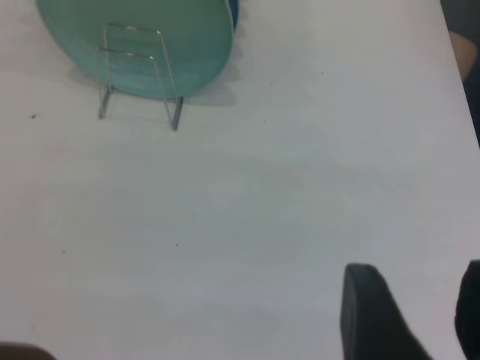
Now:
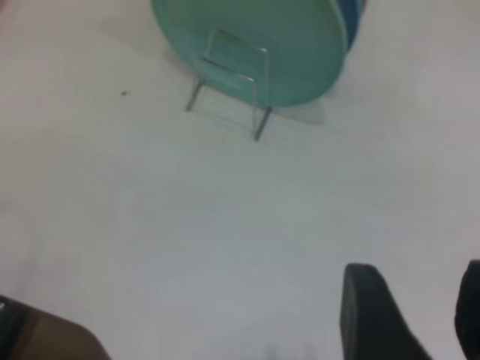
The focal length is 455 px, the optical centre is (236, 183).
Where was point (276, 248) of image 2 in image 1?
[217, 220]
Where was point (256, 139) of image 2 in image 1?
[174, 130]
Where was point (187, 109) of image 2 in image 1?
[100, 116]
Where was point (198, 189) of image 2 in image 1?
[126, 185]
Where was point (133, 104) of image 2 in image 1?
[43, 124]
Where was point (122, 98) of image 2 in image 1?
[31, 121]
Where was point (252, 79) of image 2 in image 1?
[157, 76]
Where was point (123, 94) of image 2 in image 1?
[33, 117]
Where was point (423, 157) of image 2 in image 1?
[331, 112]
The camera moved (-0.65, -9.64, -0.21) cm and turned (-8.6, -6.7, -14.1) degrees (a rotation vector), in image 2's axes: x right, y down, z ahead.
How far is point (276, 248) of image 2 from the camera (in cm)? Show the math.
In image 1: (217, 220)
Lens distortion: small
With the camera's turn undone = (217, 220) rotated by (8.6, 6.7, 14.1) degrees = (270, 153)
Disparity in y = 153 - 248 = -95 px
Pixels from centre = 153 - 183 = -30 px
Depth = (focal length · move down - pixels from centre · move ahead) / disparity = (455 · (-9.64) - (-30) · (-0.21)) / (-95) = (-4386.2 - 6.3) / (-95) = -4392.5 / (-95) = 46.2 cm
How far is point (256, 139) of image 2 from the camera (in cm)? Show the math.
In image 1: (174, 130)
Lens distortion: small
With the camera's turn undone = (174, 130) rotated by (8.6, 6.7, 14.1) degrees = (250, 53)
Disparity in y = 53 - 139 = -86 px
Pixels from centre = 53 - 183 = -130 px
Depth = (focal length · move down - pixels from centre · move ahead) / disparity = (455 · (-9.64) - (-130) · (-0.21)) / (-86) = (-4386.2 - 27.3) / (-86) = -4413.5 / (-86) = 51.3 cm
